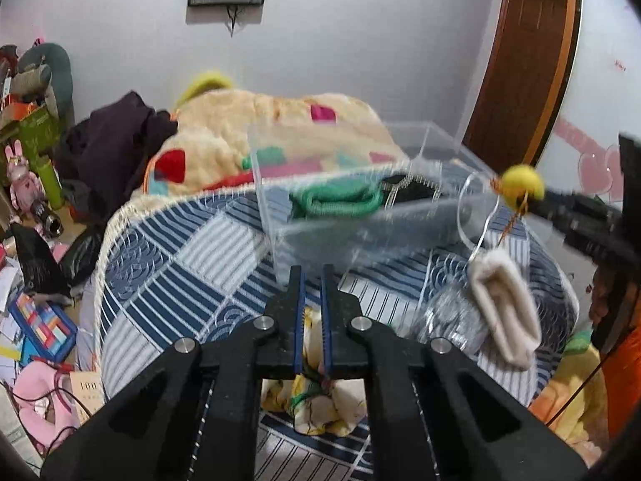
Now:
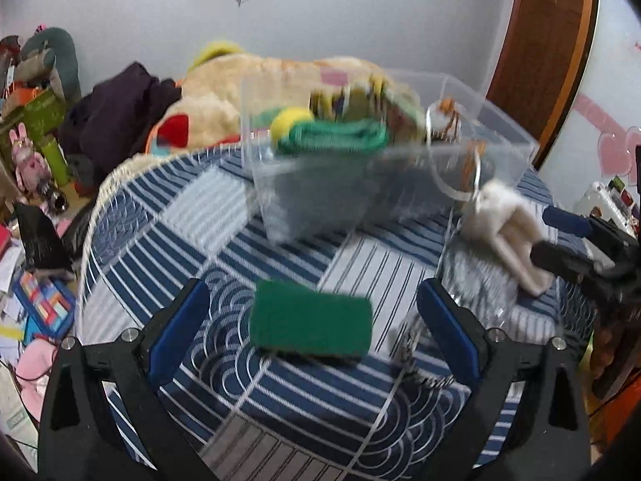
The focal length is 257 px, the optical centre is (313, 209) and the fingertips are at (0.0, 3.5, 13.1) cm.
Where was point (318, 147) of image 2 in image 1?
[324, 211]
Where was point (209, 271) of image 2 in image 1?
[227, 308]
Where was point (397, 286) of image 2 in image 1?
[385, 318]
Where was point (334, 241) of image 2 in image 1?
[333, 282]
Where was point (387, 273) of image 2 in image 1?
[376, 307]
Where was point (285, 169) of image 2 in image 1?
[297, 229]
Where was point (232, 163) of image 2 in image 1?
[238, 209]
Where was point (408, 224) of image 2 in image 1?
[394, 265]
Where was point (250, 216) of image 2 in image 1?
[258, 260]
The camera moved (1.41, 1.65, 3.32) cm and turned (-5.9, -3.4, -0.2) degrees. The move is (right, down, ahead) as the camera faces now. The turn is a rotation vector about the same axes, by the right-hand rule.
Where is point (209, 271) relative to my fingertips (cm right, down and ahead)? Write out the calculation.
Same point in image 1: (227, 308)
Lens distortion: small
Corrected for the turn = (227, 308) rotated by (5.9, 3.4, 0.2) degrees = (246, 277)
Shift in x = 246 − 209 = 37 px
Pixels from centre = 246 − 313 = -67 px
Depth = (focal length × move right − pixels from centre × move ahead) / shift = (257 × 1.41 − (-67) × 3.32) / 37 = (362.37 − (-222.44)) / 37 = 584.81 / 37 = 15.8 cm
Right of the camera ≈ -7.0 cm
Down from the camera ≈ 4.1 cm
Offset = (right, down, depth) − fingertips = (-7.0, 4.1, 15.8) − (0.0, 3.5, 13.1) = (-7.0, 0.6, 2.7) cm
Between the fingers? no
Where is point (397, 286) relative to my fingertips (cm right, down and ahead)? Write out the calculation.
Same point in image 1: (385, 318)
Lens distortion: small
Corrected for the turn = (385, 318) rotated by (5.9, 3.4, 0.2) degrees = (398, 290)
Shift in y = 290 − 286 = 4 px, too small to triangulate
Estimated depth ≈ 16.2 cm
Right of the camera ≈ 5.7 cm
Down from the camera ≈ 5.2 cm
Offset = (right, down, depth) − fingertips = (5.7, 5.2, 16.2) − (0.0, 3.5, 13.1) = (5.7, 1.7, 3.1) cm
Between the fingers? no
